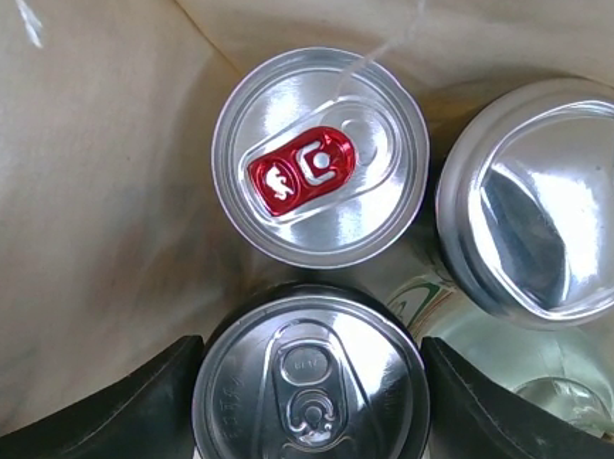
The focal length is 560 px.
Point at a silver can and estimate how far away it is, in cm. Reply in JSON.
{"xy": [319, 157], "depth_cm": 13.0}
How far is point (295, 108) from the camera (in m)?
0.129
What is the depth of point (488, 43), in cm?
11.2
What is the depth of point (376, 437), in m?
0.125
